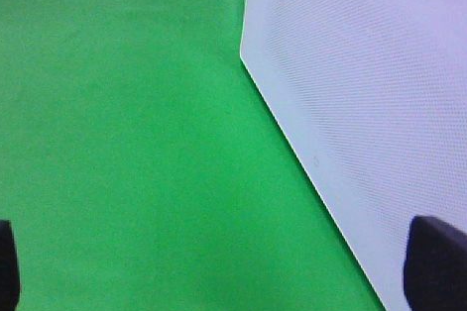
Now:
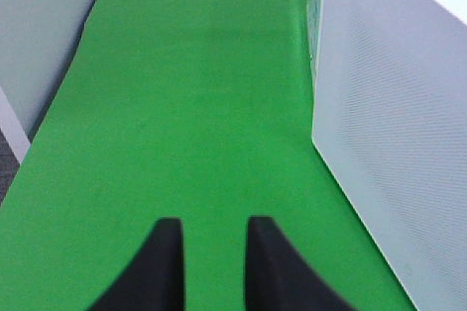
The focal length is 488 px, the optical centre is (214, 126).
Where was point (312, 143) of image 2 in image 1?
[240, 58]
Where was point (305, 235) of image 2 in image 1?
[228, 141]
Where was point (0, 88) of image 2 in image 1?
out of view
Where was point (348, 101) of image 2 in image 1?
[275, 7]
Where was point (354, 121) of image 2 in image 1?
[280, 27]
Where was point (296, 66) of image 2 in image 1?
out of view
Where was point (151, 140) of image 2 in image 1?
[79, 50]
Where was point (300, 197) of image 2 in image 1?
[226, 108]
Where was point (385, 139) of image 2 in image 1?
[306, 38]
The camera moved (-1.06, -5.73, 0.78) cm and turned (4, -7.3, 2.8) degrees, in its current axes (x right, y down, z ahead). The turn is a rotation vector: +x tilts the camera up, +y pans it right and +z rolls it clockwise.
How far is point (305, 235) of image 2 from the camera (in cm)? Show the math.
In image 1: (228, 141)
Lens distortion: small
Without the rotation = (228, 141) rotated by (-4, 7.3, -2.8) degrees = (293, 173)
Parallax in y = 173 - 235 = -62 px
Pixels from centre = 173 - 126 = 47 px
Depth = (focal length · move down - pixels from centre · move ahead) / parallax = (488 · (-5.73) - 47 · 0.78) / (-62) = (-2796.24 - 36.66) / (-62) = -2832.9 / (-62) = 45.7 cm
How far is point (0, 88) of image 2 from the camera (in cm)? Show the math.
In image 1: out of view, so can't triangulate
Estimated depth ≈ 56.5 cm
